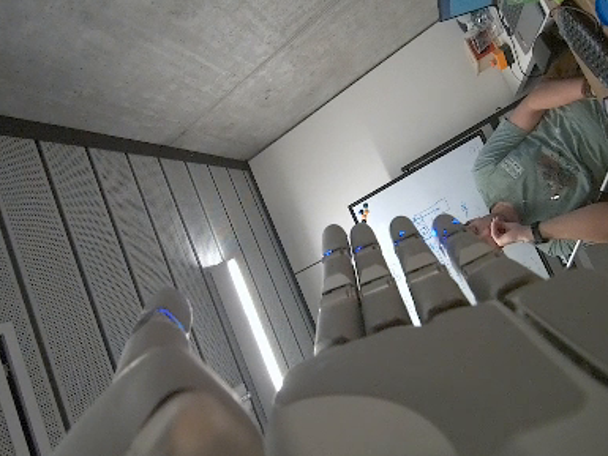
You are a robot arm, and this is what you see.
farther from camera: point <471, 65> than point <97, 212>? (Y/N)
Y
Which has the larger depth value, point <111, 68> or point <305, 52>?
Point <305, 52> is further away.
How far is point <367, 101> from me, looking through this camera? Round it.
Its depth is about 2.4 metres.
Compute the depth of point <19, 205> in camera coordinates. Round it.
About 1.2 metres from the camera.
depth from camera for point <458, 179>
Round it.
It's 1.9 metres away.
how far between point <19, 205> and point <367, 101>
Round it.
~2.0 metres
